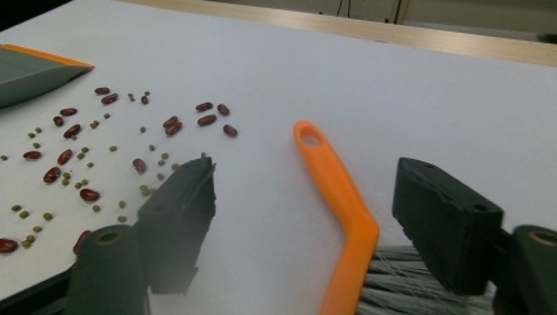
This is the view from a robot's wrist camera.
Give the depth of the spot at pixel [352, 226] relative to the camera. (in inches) about 6.7 inches
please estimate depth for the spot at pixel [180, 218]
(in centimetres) about 7.0 centimetres
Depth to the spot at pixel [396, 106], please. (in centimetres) about 25.8 centimetres
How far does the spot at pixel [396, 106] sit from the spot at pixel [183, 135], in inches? about 7.6 inches
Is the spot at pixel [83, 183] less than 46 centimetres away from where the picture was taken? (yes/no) yes
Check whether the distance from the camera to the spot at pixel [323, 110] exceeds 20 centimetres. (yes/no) yes
